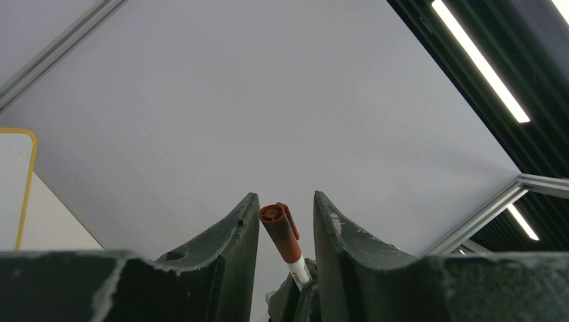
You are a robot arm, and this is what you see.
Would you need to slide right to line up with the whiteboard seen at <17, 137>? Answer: nope
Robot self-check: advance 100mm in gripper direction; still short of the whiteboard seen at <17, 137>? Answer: yep
